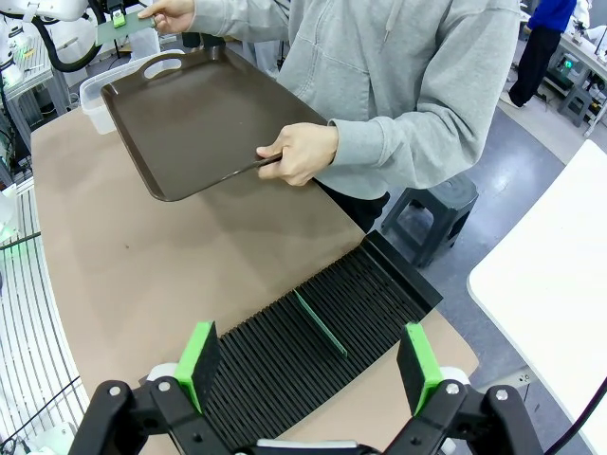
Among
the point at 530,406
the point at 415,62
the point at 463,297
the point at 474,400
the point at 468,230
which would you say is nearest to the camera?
the point at 474,400

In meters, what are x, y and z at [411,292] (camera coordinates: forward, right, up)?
(0.566, 0.188, -0.099)

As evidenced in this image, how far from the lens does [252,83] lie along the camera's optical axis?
0.661 m

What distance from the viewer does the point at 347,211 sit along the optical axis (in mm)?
805

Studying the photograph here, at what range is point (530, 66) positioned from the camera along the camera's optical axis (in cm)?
227.8

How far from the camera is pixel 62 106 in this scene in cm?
150.5

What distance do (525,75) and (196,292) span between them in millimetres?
3255

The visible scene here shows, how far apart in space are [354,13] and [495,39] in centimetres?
23.3

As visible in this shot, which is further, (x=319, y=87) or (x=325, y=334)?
(x=319, y=87)

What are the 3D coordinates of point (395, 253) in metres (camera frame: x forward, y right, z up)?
(0.597, 0.168, -0.033)

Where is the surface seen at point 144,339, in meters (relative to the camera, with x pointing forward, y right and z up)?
(0.508, -0.264, -0.175)

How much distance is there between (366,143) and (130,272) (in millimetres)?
470

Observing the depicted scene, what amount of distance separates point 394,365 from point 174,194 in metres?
0.428

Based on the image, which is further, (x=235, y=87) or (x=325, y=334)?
(x=235, y=87)

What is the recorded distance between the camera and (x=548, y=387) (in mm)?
494

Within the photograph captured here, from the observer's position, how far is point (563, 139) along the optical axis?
259.3 cm

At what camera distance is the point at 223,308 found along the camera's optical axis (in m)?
0.553

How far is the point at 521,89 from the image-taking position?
2.525m

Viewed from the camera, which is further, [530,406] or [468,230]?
[468,230]

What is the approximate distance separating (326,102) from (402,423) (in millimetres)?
577

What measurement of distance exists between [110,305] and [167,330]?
4.89 inches

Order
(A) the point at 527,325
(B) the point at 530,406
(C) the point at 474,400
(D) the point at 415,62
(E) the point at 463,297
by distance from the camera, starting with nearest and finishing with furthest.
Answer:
(C) the point at 474,400, (D) the point at 415,62, (A) the point at 527,325, (B) the point at 530,406, (E) the point at 463,297

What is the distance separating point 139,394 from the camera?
9.0 centimetres
